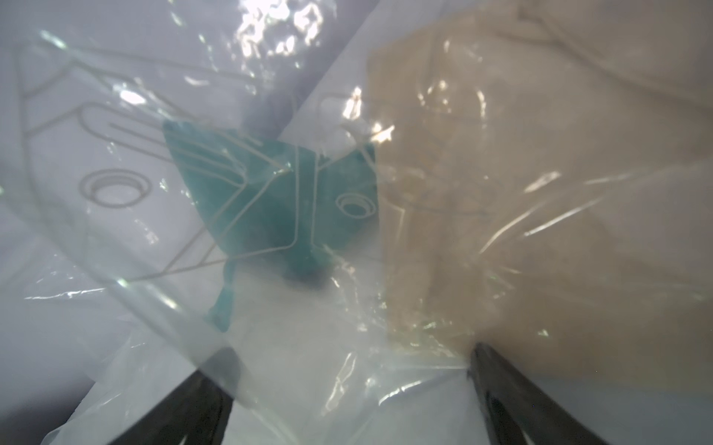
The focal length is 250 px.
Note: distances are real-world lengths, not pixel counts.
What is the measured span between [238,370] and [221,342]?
36 millimetres

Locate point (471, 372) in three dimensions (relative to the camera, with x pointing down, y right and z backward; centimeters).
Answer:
(5.6, 4.7, -9.8)

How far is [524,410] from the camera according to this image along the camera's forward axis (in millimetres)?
68

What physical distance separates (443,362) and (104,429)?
1.349 ft

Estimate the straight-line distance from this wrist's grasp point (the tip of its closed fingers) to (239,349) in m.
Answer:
0.127

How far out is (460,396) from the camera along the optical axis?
0.106 meters

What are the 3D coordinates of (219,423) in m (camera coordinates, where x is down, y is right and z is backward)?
(0.064, -0.045, -0.085)

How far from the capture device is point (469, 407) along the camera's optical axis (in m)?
0.104

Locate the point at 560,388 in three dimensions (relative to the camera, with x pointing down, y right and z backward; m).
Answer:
(0.058, 0.077, -0.092)

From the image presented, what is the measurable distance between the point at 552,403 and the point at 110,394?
1.464 ft

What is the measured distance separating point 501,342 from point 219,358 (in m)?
0.199

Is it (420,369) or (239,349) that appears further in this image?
(239,349)

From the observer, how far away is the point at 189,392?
7.2 cm

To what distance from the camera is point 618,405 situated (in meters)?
0.082

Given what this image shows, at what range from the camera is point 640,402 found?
0.079m

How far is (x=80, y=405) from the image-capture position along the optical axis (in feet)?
1.143

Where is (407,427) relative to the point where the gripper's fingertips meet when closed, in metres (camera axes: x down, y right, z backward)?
(0.038, 0.025, -0.020)

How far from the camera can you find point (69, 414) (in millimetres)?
379

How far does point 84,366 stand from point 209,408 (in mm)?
413

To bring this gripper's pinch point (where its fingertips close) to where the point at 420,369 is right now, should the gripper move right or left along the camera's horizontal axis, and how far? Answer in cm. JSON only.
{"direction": "right", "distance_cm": 3.2}

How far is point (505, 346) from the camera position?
10.2cm

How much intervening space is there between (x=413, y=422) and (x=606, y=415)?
0.229 feet

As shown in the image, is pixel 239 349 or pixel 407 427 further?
pixel 239 349
